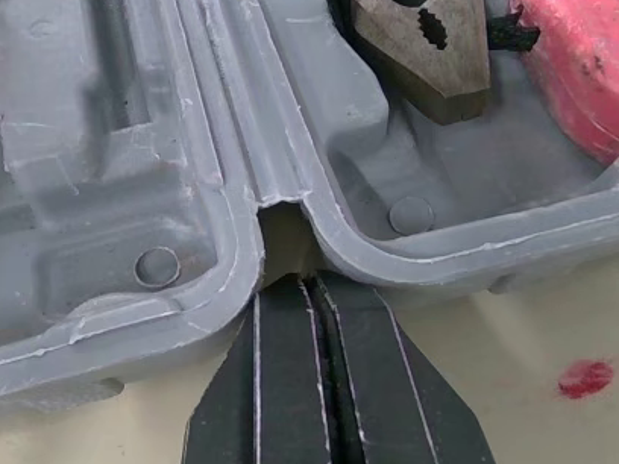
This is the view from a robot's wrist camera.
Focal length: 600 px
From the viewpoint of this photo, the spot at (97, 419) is 9.8 centimeters away.
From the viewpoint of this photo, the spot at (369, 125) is 10.7 centimeters away.
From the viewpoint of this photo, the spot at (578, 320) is 10.7 centimeters away.
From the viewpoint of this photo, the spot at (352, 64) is 11.2 centimeters away.
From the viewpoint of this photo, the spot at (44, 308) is 10.3 centimeters away.
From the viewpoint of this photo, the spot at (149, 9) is 12.0 centimeters away.
